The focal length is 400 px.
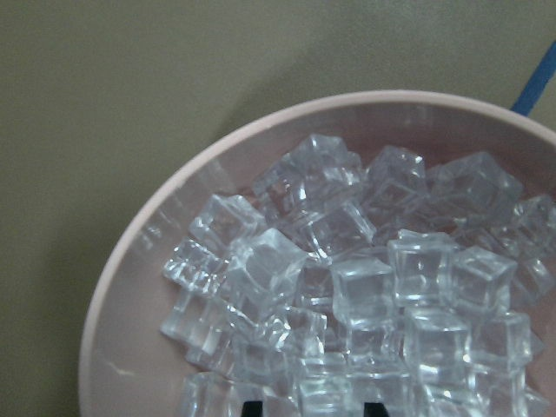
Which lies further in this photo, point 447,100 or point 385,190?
point 385,190

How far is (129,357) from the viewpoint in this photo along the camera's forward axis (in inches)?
6.27

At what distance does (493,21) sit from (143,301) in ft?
0.721

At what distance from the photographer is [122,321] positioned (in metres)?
0.146

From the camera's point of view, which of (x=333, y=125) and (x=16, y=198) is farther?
(x=16, y=198)

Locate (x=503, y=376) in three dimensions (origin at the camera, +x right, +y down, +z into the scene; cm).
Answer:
(9.2, 6.9, 16.4)

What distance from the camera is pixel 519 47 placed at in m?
0.211

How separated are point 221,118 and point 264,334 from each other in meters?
0.114

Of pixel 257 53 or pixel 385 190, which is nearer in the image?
pixel 385 190

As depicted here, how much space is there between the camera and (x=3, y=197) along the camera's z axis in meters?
0.222

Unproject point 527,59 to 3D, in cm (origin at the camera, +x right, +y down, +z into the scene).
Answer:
(13.2, -7.8, 21.2)

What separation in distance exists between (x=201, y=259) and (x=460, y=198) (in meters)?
0.109

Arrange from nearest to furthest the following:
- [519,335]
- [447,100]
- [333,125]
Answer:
[447,100] → [333,125] → [519,335]

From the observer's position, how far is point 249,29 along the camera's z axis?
21.0 centimetres

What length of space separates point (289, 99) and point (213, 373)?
0.468 feet

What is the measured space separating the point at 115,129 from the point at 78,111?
0.022 m

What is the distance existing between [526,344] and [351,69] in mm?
152

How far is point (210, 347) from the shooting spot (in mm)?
182

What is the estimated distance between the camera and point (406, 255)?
0.162 metres

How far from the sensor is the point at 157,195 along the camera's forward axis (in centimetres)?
12.2

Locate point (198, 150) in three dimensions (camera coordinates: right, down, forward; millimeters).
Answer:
(-44, -31, 218)

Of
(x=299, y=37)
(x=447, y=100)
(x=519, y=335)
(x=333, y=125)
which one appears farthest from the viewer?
(x=299, y=37)

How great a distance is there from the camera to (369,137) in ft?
0.527
